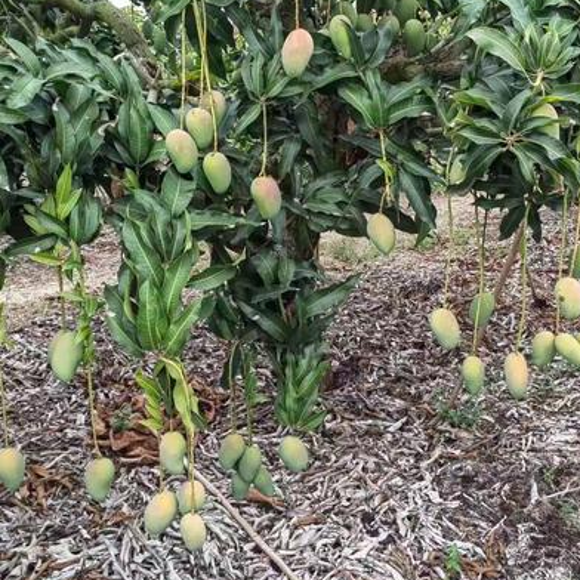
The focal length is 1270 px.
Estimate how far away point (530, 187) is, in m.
2.566
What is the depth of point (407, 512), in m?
3.715
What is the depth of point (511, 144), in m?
2.490
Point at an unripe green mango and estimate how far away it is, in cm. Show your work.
Location: (65, 355)
Opposite edges: (64, 382), (67, 332)
Size in pixels = √((67 - 64)² + (382 - 332)²) = 50 px
Real size ≈ 9.8 cm
Depth = focal length · real size / size in pixels = 1270 · 9.8 / 50 = 248.9 cm
